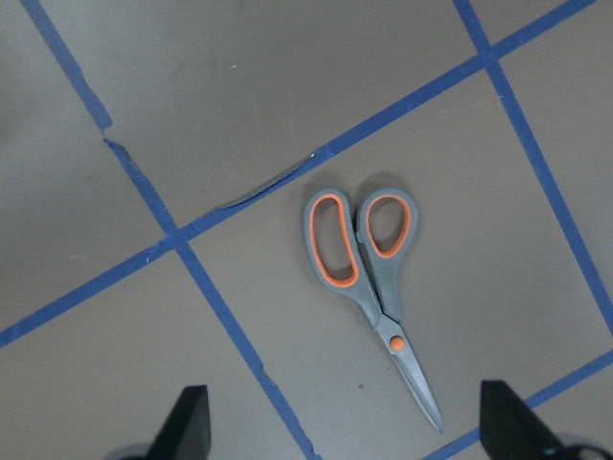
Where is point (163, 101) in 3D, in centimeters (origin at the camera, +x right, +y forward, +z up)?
(-9.3, 28.5, 8.4)

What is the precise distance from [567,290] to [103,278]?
32.4cm

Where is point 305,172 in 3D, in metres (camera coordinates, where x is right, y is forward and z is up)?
(-0.002, 0.296, 0.040)

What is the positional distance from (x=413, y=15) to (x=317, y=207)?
0.138 m

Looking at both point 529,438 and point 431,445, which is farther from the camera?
point 431,445

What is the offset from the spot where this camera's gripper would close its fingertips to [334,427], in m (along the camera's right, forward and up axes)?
(0.007, 0.163, -0.085)

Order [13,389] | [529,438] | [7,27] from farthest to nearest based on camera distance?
[13,389] → [7,27] → [529,438]

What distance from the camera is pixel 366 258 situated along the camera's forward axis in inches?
11.94

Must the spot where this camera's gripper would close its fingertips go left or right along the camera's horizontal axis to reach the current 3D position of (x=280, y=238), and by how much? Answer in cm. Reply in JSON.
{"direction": "left", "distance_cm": 3.1}

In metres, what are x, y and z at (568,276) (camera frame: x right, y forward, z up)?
(0.186, 0.316, -0.032)

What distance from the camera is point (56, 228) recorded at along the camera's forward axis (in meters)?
0.293

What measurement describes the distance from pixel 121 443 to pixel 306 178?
229 mm

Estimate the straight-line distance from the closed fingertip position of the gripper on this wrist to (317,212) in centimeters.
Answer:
15.7

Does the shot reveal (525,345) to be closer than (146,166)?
No

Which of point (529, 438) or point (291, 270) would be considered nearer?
point (529, 438)

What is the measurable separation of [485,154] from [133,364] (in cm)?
28.1

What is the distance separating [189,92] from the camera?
28.6 centimetres

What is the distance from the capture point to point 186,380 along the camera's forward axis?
1.023ft

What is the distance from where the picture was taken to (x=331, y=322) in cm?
31.2

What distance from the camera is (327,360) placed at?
0.316m

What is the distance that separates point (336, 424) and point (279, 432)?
4.2cm

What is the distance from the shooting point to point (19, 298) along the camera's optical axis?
11.72 inches

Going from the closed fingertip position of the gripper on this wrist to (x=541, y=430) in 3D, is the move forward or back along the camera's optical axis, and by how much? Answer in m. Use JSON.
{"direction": "back", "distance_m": 0.049}

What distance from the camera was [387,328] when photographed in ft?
1.008

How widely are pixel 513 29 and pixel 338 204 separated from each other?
16.3 centimetres

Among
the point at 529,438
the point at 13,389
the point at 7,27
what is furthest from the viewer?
the point at 13,389

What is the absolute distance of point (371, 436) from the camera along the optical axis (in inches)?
12.81
